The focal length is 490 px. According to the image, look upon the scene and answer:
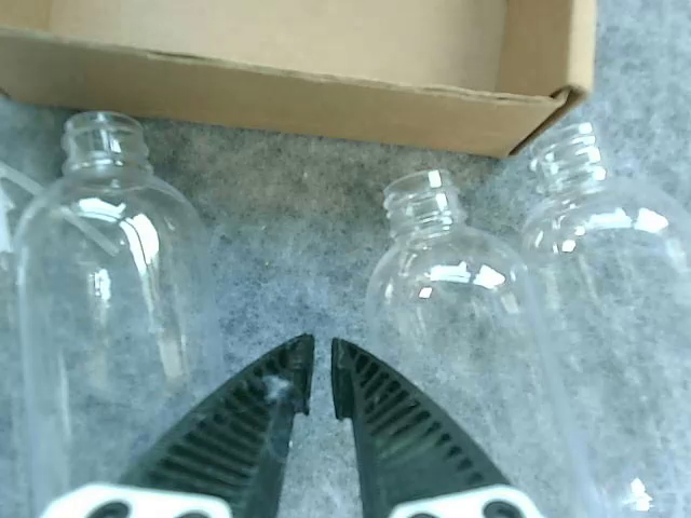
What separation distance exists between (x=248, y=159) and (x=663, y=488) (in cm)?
15.1

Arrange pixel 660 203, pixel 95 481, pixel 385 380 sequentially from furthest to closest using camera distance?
pixel 660 203, pixel 95 481, pixel 385 380

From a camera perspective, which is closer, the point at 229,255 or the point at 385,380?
the point at 385,380

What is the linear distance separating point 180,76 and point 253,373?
0.07 metres

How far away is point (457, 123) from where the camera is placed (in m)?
0.13

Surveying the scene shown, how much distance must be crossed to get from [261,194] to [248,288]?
28 mm

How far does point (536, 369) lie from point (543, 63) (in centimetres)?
8.2

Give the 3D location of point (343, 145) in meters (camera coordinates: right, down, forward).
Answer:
(-0.004, -0.035, 0.147)

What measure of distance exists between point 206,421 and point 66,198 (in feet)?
0.28

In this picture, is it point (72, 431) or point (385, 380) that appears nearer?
point (385, 380)

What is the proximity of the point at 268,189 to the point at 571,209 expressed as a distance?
0.09m

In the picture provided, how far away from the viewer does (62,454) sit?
12.8 cm

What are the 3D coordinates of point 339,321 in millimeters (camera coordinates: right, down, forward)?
(-5, 18, 138)

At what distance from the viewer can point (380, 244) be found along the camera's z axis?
14.3 centimetres

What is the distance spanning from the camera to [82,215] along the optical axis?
0.14 metres

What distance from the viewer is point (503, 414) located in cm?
13.7

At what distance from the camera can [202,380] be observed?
13.4 centimetres

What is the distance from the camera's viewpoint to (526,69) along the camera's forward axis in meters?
0.13

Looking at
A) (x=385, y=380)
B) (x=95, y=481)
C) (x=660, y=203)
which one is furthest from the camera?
(x=660, y=203)

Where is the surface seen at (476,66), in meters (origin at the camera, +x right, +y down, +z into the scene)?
(0.037, -0.061, 0.153)

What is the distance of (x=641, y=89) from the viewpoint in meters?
0.15

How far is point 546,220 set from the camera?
14.7 centimetres
